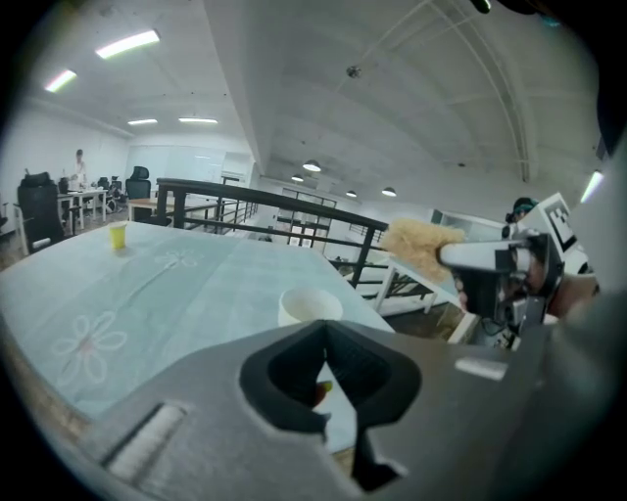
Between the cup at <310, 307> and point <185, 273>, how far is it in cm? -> 34.7
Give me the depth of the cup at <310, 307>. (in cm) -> 26.8
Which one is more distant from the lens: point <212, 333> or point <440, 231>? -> point <212, 333>
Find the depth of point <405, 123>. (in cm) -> 244.4
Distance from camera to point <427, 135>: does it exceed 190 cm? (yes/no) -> Yes.
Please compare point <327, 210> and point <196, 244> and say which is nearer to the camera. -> point <196, 244>
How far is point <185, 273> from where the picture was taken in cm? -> 31.5
